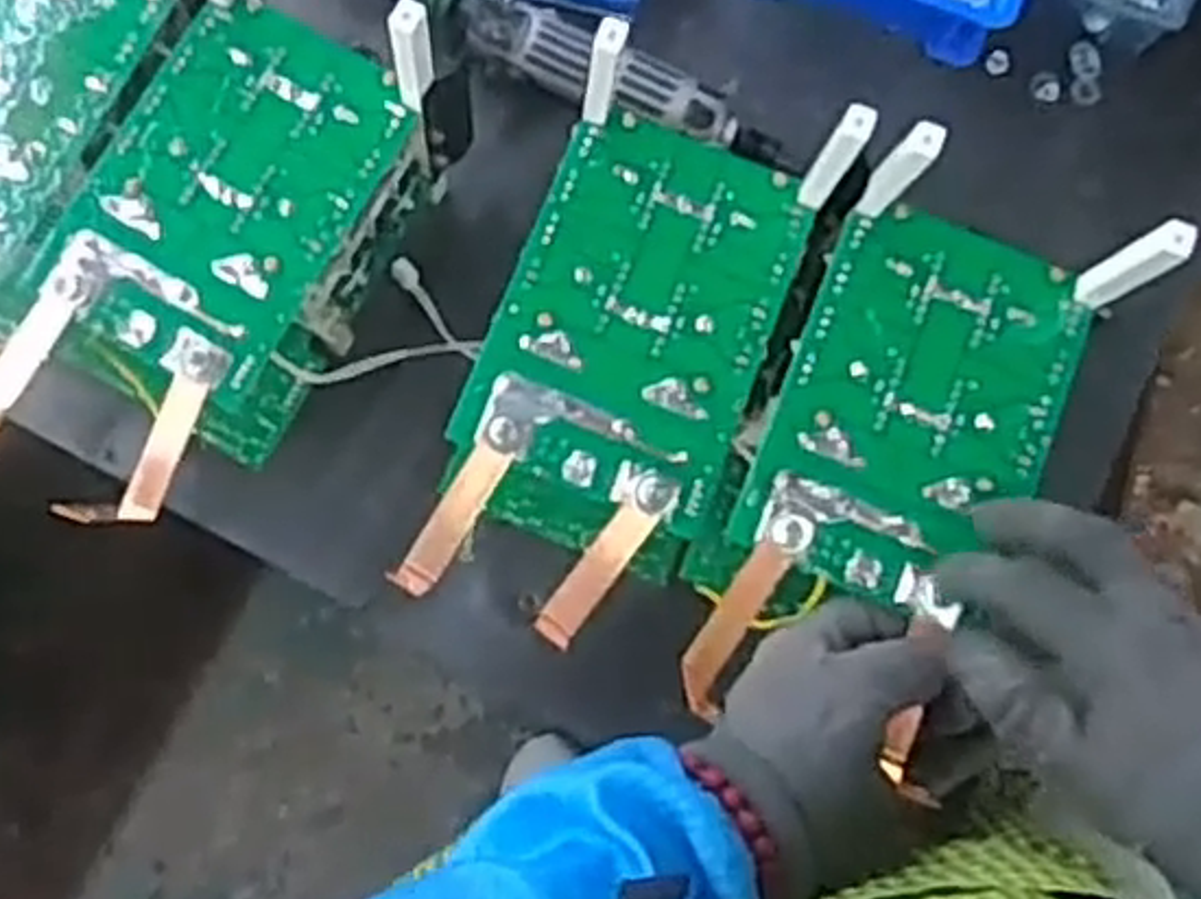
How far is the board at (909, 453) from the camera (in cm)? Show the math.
Opposite edges: (690, 705), (1195, 226)
True size ≈ 27.3 cm
Size in pixels = sqrt((1195 - 690)^2 + (705 - 226)^2) = 696 px
Focal length ≈ 1380 px
Distance from the camera = focal length * true size / size in pixels = 1380 * 27.3 / 696 = 54.1 cm
